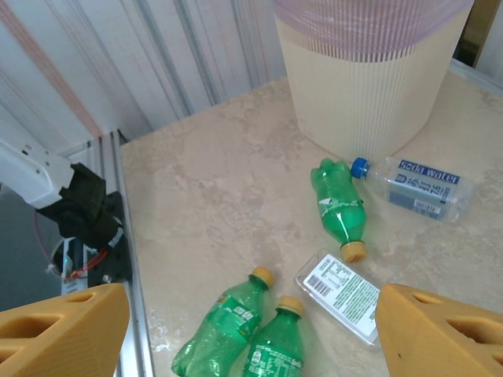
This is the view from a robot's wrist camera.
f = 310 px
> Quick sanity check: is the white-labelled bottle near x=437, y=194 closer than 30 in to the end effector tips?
yes
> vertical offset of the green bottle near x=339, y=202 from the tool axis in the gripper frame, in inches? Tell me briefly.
You'd move 5.4 in down.
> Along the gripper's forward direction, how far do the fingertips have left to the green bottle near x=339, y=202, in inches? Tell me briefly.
11.8 in from the fingertips.
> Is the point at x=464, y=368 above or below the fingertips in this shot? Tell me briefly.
The point at x=464, y=368 appears below the fingertips in the shot.
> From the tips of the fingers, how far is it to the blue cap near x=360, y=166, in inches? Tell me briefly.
Approximately 16.7 in.
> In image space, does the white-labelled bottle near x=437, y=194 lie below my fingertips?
No.
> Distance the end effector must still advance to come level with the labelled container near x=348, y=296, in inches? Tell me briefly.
The labelled container near x=348, y=296 is 7.8 in ahead.
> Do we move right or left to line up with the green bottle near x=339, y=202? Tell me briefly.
Easy: right.
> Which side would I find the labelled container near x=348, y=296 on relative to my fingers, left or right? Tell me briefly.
Hmm, right.
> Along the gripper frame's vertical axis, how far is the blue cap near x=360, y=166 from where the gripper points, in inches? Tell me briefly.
It's 4.5 in down.
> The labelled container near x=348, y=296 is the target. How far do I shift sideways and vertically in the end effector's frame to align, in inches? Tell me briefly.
You'd move 4.4 in right and 8.1 in down.
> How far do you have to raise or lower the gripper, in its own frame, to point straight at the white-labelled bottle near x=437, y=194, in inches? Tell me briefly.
Shift 4.6 in down.
